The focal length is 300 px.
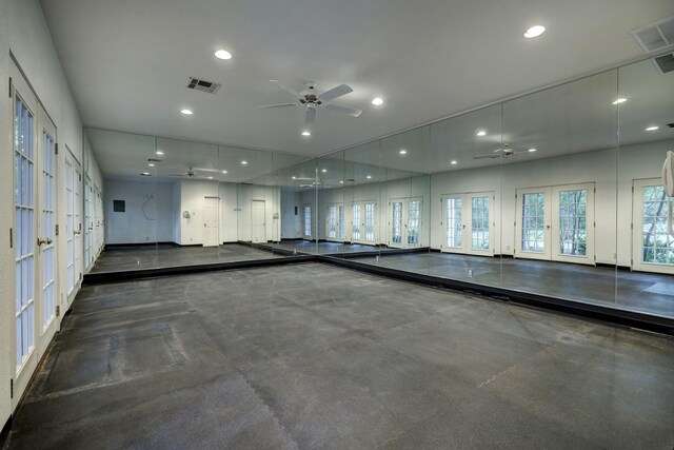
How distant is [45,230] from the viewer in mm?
3010

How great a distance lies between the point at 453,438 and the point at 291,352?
5.28ft

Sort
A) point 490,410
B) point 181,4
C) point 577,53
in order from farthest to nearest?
1. point 577,53
2. point 181,4
3. point 490,410

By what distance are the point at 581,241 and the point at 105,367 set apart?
280 inches

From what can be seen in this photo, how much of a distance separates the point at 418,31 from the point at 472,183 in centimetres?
611

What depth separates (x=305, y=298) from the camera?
4.87 m

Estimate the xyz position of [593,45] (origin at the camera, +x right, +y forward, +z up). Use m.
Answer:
(2.85, 3.31, 1.99)

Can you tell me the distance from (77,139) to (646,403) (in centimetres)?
793

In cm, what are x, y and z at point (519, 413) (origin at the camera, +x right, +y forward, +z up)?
(122, 200, -126)

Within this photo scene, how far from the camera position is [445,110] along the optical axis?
208 inches

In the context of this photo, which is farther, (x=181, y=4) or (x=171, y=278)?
(x=171, y=278)

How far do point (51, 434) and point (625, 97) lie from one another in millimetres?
6871

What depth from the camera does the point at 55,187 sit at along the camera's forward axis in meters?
3.38

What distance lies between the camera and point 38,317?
2.59m

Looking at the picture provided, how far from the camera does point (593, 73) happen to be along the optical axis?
155 inches

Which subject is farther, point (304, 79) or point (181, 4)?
point (304, 79)

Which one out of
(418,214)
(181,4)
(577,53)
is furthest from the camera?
(418,214)

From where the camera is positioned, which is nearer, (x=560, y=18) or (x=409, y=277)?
(x=560, y=18)

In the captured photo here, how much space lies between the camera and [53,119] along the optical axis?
3.29 m

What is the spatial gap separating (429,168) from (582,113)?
3652mm

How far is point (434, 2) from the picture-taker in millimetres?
2646

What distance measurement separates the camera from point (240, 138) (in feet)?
23.3

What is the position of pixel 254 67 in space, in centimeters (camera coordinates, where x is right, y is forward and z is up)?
(-106, 380, 200)
